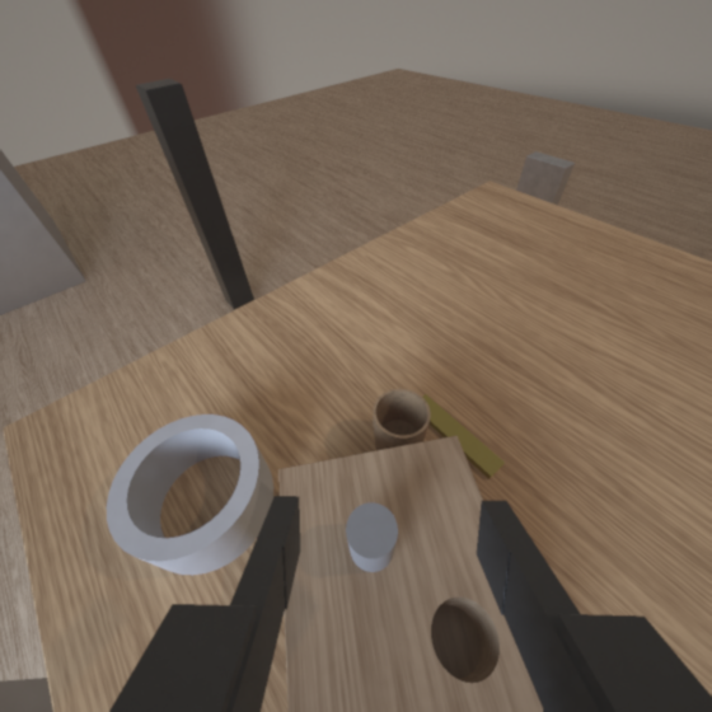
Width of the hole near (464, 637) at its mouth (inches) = 1.3
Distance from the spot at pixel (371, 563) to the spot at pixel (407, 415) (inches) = 5.6
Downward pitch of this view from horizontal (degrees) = 49
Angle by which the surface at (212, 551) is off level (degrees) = 89
